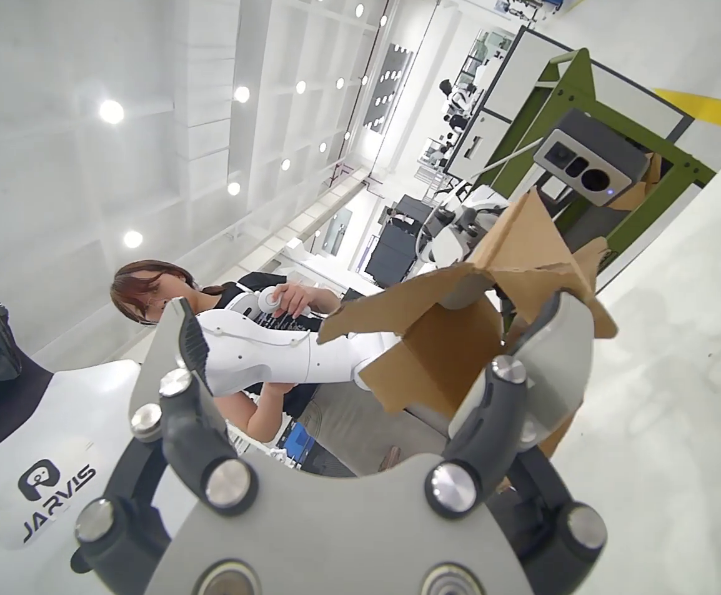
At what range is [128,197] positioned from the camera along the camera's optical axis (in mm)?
3322

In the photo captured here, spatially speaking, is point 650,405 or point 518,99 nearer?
point 650,405

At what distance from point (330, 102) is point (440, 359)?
601.8 cm

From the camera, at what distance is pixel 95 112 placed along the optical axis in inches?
102.35

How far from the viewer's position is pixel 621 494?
0.952 ft

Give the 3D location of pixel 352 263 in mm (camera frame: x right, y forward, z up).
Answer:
(-155, 5929, 697)

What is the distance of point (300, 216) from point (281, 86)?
2276 millimetres

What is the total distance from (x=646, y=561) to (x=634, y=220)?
25.27 inches

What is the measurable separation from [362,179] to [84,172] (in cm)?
432.6

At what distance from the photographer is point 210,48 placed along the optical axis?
10.176 feet

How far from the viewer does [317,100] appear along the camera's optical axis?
4822 mm

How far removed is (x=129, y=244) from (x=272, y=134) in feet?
8.410

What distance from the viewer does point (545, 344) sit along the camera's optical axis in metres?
0.084

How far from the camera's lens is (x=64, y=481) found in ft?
0.809

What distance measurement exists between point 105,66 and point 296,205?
3491 mm

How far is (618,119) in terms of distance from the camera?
0.508 m

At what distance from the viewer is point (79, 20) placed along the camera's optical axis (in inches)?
82.70

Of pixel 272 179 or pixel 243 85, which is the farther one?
pixel 272 179

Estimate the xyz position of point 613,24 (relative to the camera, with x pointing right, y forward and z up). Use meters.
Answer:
(1.757, 1.716, 1.881)

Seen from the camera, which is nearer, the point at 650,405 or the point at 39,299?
the point at 650,405

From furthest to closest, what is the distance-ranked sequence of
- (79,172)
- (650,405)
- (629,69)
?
(79,172) → (629,69) → (650,405)

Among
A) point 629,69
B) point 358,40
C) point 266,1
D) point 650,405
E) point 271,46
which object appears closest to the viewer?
point 650,405

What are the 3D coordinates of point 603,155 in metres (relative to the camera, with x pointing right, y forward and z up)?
(0.158, 0.178, 0.091)
